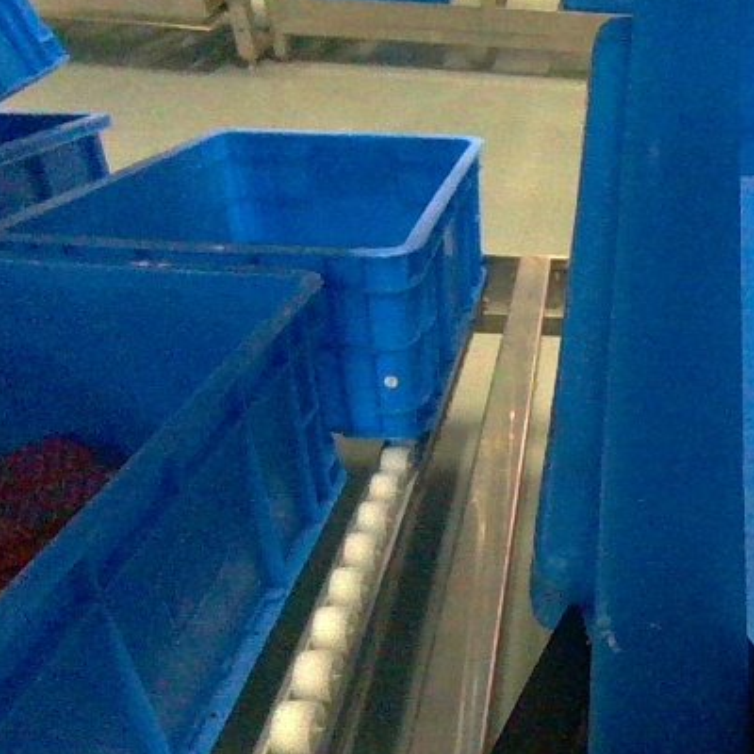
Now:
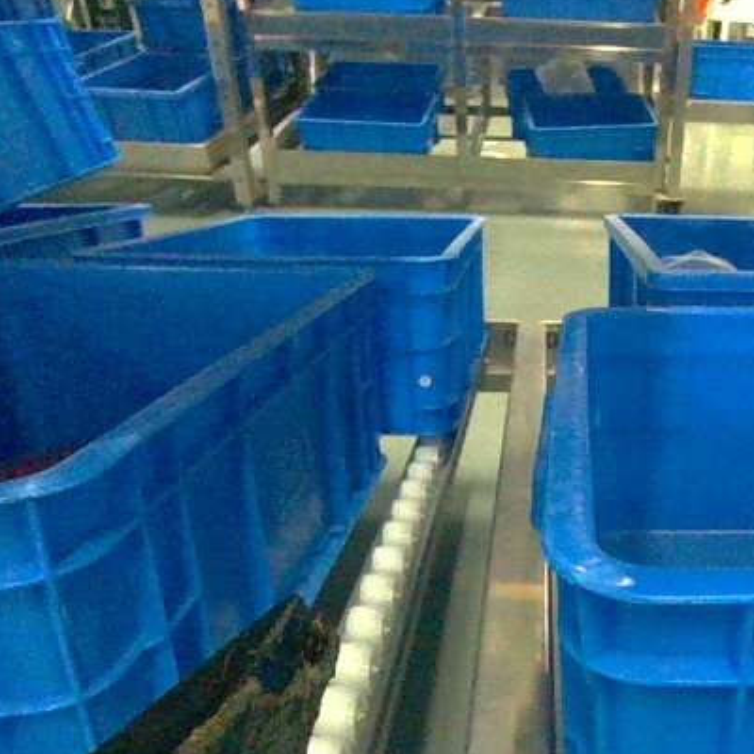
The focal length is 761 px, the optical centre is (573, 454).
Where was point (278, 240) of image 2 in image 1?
[252, 159]
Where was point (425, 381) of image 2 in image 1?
[391, 382]
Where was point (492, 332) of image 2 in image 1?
[492, 267]
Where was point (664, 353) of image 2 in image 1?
hidden
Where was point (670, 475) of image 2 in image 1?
hidden
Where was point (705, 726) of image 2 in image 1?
out of view
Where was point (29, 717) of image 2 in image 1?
out of view
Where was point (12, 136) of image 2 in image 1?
out of view
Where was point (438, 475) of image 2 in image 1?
[405, 489]
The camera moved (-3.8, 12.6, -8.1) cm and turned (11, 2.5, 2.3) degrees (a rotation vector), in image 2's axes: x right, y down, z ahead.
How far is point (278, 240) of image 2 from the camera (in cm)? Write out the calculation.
Same point in image 1: (252, 159)
Lens distortion: small
With the camera's turn undone = (252, 159) rotated by (-11, -2.5, -2.3) degrees = (222, 326)
Shift in y = 326 - 240 = 86 px
Pixels from centre = 326 - 454 = -128 px
Depth = (focal length × move down - pixels from centre × move ahead) / shift = (761 × 12.6 - (-128) × (-8.1)) / 86 = (9588.6 - 1036.8) / 86 = 8551.8 / 86 = 99.4 cm
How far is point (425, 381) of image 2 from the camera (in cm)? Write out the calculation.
Same point in image 1: (391, 382)
Lens distortion: small
With the camera's turn undone = (391, 382) rotated by (-11, -2.5, -2.3) degrees = (355, 537)
Shift in y = 537 - 381 = 156 px
Pixels from centre = 537 - 454 = 83 px
Depth = (focal length × move down - pixels from centre × move ahead) / shift = (761 × 12.6 - 83 × (-8.1)) / 156 = (9588.6 - (-672.3)) / 156 = 10260.9 / 156 = 65.8 cm
